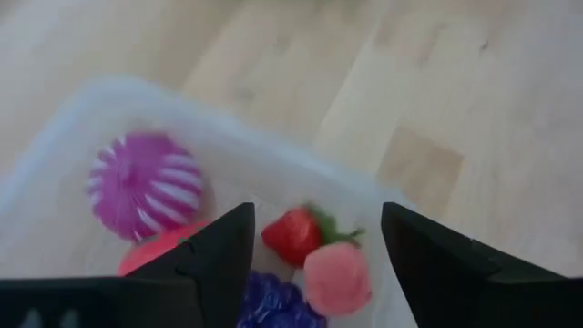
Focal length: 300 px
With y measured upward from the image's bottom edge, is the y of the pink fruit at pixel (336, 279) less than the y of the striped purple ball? yes
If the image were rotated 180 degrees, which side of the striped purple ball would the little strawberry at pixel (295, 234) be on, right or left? left
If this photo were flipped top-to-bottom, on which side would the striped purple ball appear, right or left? left
